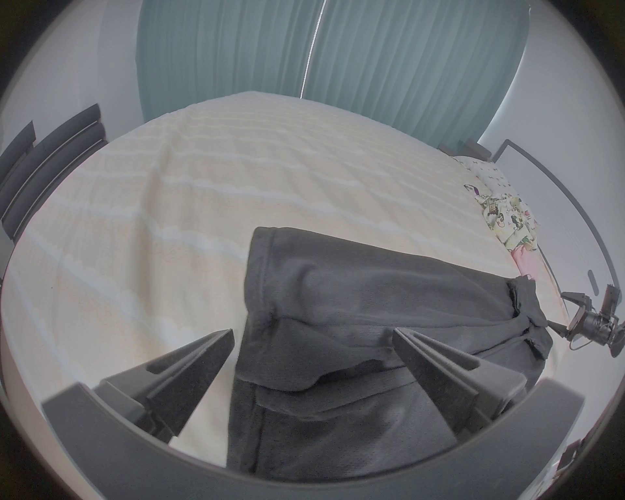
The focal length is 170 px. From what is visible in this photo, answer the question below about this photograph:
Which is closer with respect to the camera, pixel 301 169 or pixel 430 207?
pixel 301 169

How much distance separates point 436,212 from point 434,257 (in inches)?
5.29

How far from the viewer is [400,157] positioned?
41.9 cm

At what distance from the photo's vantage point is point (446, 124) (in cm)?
105.6

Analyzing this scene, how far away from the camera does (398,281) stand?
131mm

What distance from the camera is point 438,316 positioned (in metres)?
0.12

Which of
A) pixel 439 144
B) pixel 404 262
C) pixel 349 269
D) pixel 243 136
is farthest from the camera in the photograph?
pixel 439 144

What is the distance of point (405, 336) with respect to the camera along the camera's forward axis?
8.0cm

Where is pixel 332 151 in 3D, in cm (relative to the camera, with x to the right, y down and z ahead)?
(4.1, -19.3, 30.0)

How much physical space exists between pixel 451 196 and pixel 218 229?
20.37 inches

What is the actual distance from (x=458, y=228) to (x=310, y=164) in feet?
0.98

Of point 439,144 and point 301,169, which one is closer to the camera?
point 301,169

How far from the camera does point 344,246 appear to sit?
0.14m

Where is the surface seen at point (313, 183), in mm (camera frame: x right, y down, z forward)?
(4, -87, 213)

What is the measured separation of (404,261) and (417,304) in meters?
0.04

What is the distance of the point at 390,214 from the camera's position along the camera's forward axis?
215mm

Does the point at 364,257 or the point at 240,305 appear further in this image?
the point at 364,257

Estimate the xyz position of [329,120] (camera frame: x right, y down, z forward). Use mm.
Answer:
(63, -444, 494)

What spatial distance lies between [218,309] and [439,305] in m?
0.19

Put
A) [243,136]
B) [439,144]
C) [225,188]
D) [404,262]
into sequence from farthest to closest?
[439,144]
[243,136]
[225,188]
[404,262]

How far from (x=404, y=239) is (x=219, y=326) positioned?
0.678ft

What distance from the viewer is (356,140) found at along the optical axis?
404 mm

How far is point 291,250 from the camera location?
11.6 centimetres
